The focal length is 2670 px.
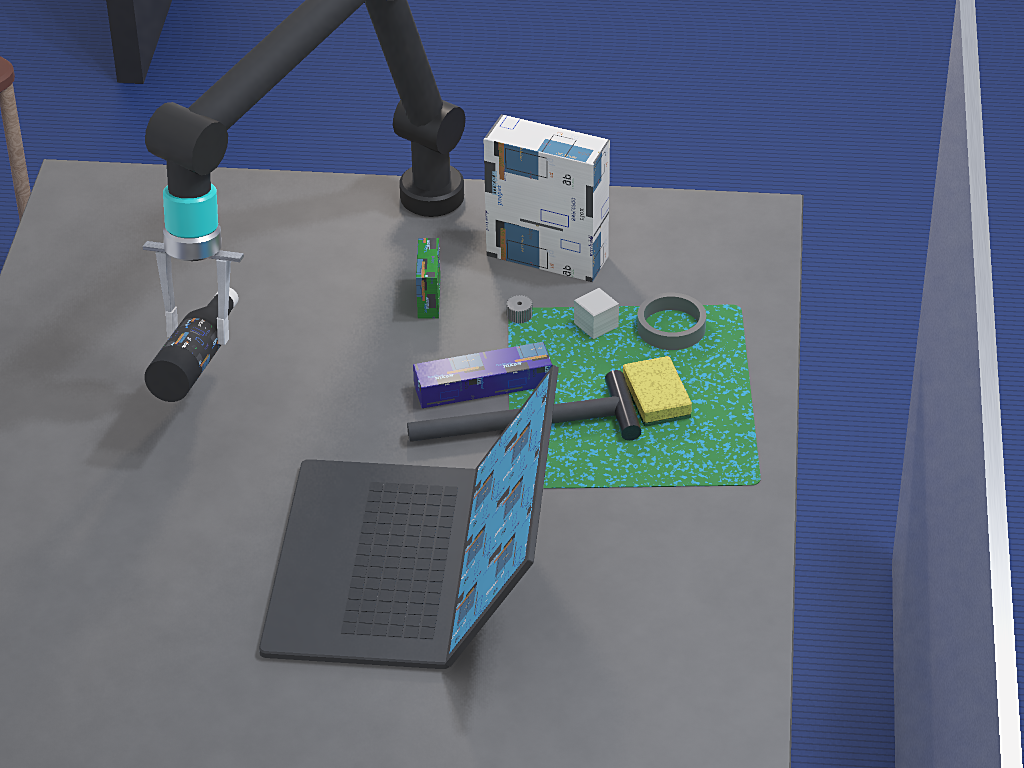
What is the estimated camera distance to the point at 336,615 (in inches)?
126.66

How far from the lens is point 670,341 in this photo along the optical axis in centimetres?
358.2

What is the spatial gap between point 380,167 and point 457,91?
0.289 metres

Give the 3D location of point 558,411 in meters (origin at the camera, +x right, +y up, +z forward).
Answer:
(0.060, -0.036, 3.468)

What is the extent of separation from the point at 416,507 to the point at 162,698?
1.381ft

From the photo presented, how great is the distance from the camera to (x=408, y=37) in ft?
11.745

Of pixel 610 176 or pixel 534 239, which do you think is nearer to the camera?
pixel 534 239

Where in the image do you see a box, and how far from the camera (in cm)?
(547, 197), 363.8 cm

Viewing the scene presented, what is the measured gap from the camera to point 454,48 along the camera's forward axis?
5448mm

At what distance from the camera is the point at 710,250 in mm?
3754

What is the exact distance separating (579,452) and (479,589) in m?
0.350

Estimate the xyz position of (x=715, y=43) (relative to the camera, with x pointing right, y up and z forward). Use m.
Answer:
(0.415, 0.694, 5.449)

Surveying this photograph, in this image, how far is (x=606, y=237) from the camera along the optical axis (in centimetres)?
371.3

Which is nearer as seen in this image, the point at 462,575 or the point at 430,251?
the point at 462,575

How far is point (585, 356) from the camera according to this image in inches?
141.12

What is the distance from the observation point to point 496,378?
3.507 metres

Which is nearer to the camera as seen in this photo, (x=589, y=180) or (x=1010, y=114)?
(x=589, y=180)

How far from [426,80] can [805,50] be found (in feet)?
6.310
